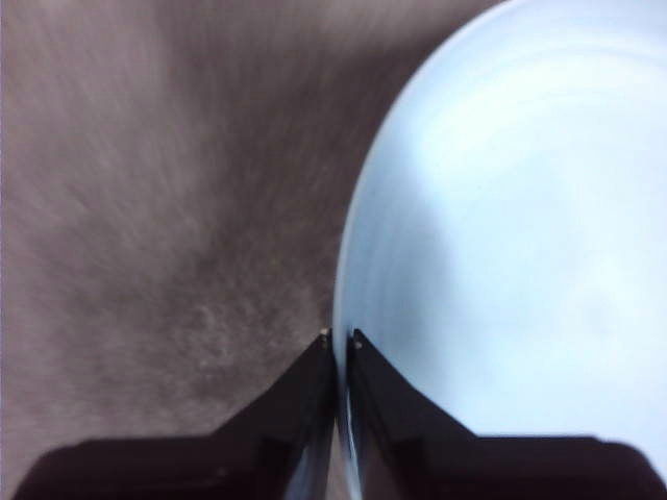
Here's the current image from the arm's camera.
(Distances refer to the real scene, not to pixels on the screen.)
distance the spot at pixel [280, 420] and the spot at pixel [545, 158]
13 cm
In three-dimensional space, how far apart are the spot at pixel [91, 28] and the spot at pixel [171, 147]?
6 cm
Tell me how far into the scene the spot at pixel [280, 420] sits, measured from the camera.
8 cm
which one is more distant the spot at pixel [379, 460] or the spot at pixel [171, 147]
The spot at pixel [171, 147]
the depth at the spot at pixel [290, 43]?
18 cm
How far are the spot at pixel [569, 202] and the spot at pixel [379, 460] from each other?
12 cm
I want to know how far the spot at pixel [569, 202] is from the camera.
17 cm
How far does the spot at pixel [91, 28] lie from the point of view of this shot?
18 cm
